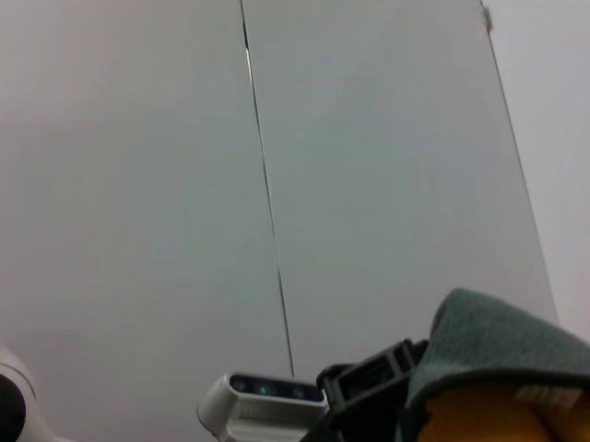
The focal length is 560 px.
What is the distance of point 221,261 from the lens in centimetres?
70.8

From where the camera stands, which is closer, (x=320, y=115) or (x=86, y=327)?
(x=86, y=327)

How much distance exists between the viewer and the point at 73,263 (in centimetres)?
66.7

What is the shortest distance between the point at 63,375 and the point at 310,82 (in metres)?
0.501

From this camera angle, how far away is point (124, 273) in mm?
678

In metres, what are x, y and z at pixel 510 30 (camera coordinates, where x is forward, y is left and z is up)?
(0.857, -0.318, 0.292)

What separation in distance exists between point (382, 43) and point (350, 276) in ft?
1.213

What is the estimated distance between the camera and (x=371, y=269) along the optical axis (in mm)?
751

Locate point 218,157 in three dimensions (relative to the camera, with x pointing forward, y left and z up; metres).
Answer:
(0.745, 0.111, 0.088)

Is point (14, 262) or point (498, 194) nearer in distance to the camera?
point (14, 262)

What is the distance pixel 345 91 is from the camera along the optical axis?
81.9cm

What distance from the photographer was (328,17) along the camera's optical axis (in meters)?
0.849

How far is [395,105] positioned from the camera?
0.832 m

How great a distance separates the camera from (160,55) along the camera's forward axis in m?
0.769

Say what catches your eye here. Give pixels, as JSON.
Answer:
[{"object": "towel", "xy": [489, 342]}]

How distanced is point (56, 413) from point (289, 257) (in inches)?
12.67

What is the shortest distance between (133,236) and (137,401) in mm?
195
